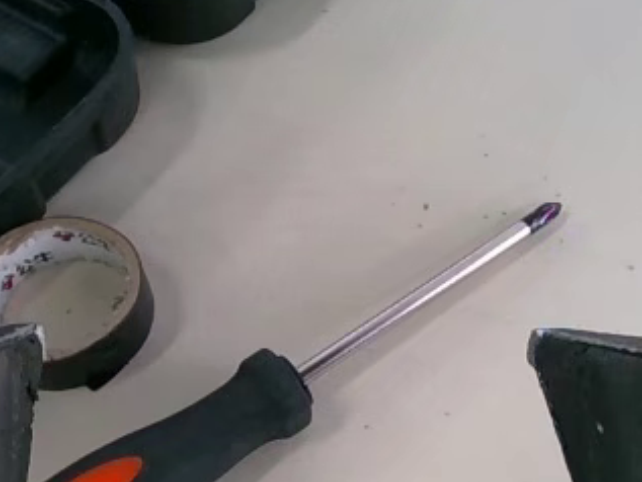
The range offset of the spot at (x=13, y=43) beyond the spot at (x=428, y=298) is 36 mm.
The estimated depth of the spot at (x=371, y=185) from the camera is 257 mm.
Seen from the camera, of the spot at (x=65, y=276) and the spot at (x=197, y=476) the further one is the spot at (x=65, y=276).
The distance from the camera to the spot at (x=69, y=146) comes out to 240 mm.
The spot at (x=580, y=223) is at a depth of 249 mm.
As the crow flies, the spot at (x=65, y=276) to the spot at (x=13, y=43) is 90 mm.
